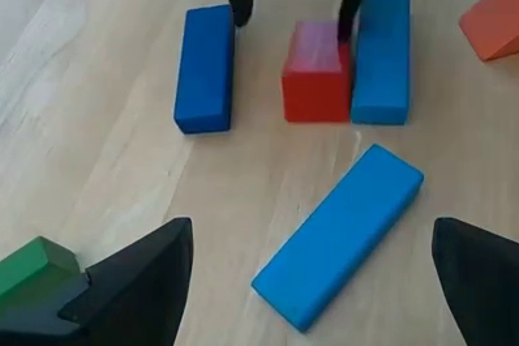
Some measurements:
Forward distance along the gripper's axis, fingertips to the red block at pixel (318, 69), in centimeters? ~8.9 cm
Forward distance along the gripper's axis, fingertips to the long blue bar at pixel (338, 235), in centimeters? ~4.4 cm
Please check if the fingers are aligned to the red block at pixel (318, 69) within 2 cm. No
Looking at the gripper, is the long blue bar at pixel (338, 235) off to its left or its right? Right
